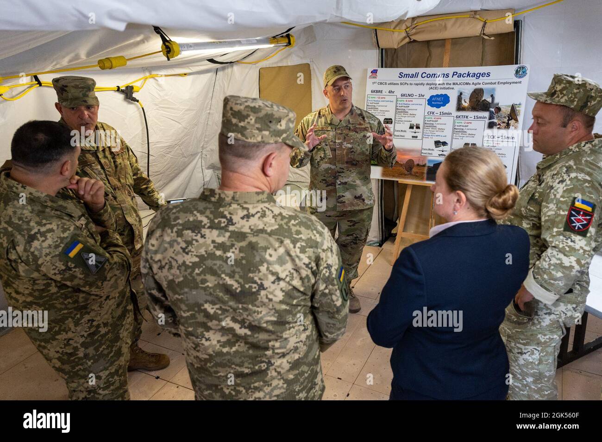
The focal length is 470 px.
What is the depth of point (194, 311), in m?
1.36
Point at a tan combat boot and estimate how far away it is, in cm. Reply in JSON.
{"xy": [146, 359], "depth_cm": 255.8}
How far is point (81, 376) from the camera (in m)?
1.86
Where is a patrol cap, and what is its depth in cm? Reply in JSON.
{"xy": [259, 121], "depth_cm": 131.9}
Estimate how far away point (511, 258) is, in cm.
141.7
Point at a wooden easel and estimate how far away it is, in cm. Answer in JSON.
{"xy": [405, 214], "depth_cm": 375.2}
